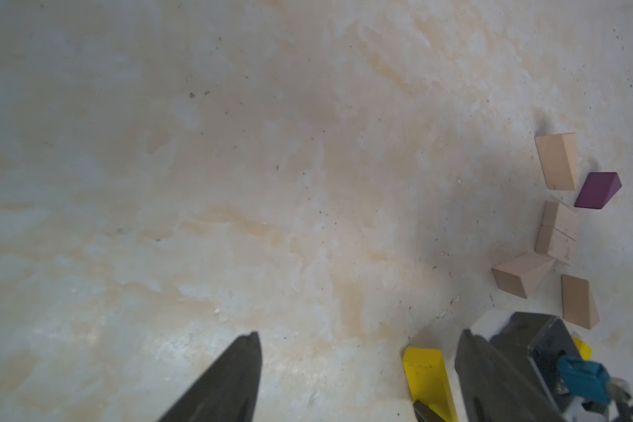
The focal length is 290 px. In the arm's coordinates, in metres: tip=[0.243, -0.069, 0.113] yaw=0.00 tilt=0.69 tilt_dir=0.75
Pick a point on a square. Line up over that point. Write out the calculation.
Square: pixel (554, 236)
Going straight down, the gripper lands at: (266, 260)
Gap right in the image ≈ 0.313 m
Gap up in the image ≈ -0.016 m (measured parallel to the ground, though from here the point appears above the landing spot)
Image right, in the arm's axes = (cos(yaw), sin(yaw)) = (cos(0.00), sin(0.00)) = (1.000, 0.000)
Image up, in the arm's axes = (-sin(yaw), cos(yaw)) = (0.000, 1.000)
Move = gap right × image right + gap up × image up = 0.313 × (1.000, 0.000) + (-0.016) × (0.000, 1.000) = (0.313, -0.016) m
New position = tip + move = (0.243, -0.069) + (0.313, -0.016) = (0.556, -0.085) m
Length of the move = √(0.313² + (-0.016)²) = 0.313 m
Lined up before moving (within 0.02 m)? 0.313 ≥ 0.02, so no
